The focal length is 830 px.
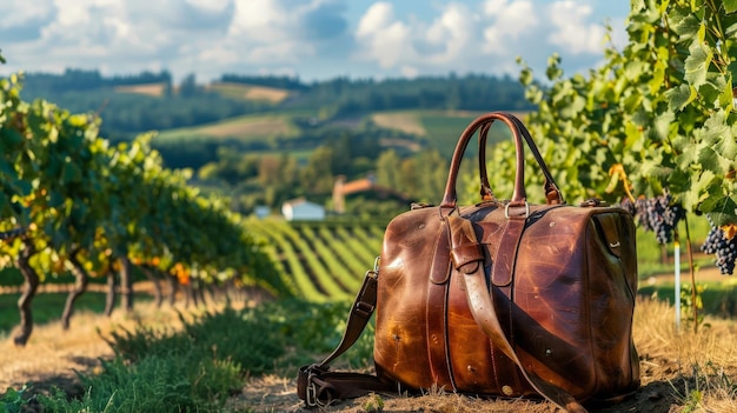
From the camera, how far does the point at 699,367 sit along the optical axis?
4312 millimetres

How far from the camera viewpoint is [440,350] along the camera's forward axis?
401cm

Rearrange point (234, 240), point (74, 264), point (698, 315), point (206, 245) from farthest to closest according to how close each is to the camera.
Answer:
point (234, 240) → point (206, 245) → point (74, 264) → point (698, 315)

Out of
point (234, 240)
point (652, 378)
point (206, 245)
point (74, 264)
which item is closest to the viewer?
point (652, 378)

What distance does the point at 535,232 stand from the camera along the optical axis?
384 centimetres

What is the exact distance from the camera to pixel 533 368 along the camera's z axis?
3.76 meters

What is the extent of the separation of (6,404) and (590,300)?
2.69 meters

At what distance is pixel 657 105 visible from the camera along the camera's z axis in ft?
19.1

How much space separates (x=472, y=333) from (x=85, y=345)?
631 centimetres

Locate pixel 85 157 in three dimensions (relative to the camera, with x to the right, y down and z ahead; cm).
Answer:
(-361, -63, 1062)

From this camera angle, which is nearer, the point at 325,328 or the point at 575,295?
the point at 575,295

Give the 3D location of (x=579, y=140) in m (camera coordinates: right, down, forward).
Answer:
(1.85, -0.58, 7.30)

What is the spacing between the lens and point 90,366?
7348mm

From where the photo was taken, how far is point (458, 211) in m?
4.20

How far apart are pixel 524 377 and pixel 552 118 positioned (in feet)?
15.6

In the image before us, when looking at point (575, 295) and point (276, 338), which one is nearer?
point (575, 295)

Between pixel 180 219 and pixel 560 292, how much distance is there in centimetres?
1649

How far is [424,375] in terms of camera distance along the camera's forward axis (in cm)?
414

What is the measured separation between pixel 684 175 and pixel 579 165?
2006mm

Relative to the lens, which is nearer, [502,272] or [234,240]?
[502,272]

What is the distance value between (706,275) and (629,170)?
9254 millimetres

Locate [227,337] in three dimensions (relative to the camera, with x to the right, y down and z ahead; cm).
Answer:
(-117, 109, 695)

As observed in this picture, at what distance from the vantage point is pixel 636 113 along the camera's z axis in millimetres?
5918
